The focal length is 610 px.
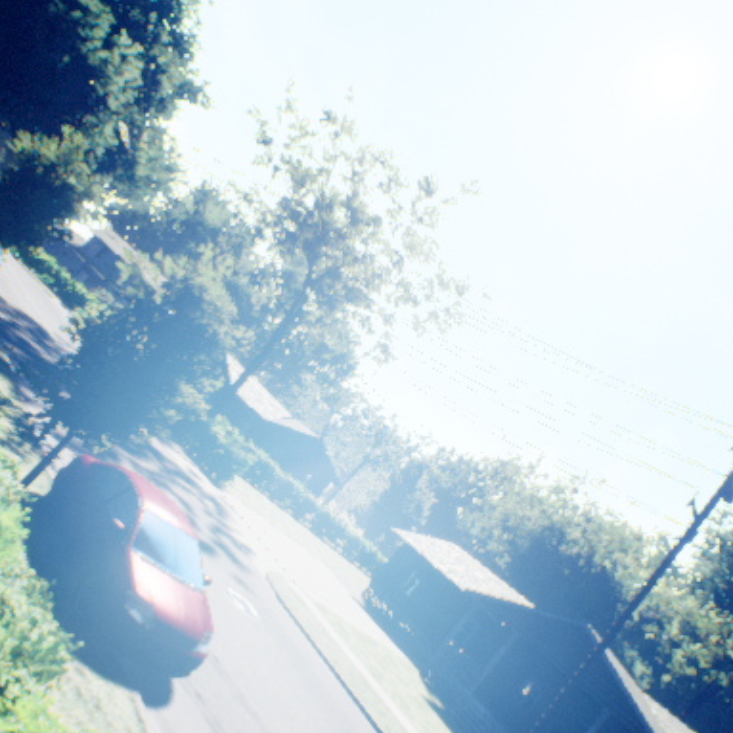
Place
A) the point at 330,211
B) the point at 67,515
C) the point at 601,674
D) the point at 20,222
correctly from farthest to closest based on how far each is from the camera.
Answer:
the point at 330,211 > the point at 20,222 > the point at 601,674 > the point at 67,515

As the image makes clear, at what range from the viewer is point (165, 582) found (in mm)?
9012

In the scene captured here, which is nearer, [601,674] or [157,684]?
[157,684]

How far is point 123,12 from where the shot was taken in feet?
175

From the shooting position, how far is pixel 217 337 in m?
11.8

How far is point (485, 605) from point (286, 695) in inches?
744

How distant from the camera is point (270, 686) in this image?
11859mm

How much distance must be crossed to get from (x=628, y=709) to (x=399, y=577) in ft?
57.7

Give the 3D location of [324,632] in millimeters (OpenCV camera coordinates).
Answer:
(-1370, 8823, 19475)

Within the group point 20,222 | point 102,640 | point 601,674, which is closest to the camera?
point 102,640

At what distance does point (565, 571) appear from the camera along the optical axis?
55.7 m

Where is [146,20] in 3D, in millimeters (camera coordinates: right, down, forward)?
(-17594, -27497, 53012)

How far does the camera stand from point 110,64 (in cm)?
4605

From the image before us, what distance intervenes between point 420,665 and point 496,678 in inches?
162

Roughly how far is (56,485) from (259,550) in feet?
45.1

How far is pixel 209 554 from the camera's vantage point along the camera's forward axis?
17599mm

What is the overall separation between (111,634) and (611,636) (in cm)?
1074

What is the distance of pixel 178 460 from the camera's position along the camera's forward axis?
28811mm

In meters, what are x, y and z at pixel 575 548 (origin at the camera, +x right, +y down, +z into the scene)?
(21.26, 18.71, 59.95)

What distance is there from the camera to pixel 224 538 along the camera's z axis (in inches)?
829

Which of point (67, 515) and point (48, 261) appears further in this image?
point (48, 261)

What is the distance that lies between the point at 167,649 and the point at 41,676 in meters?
5.15
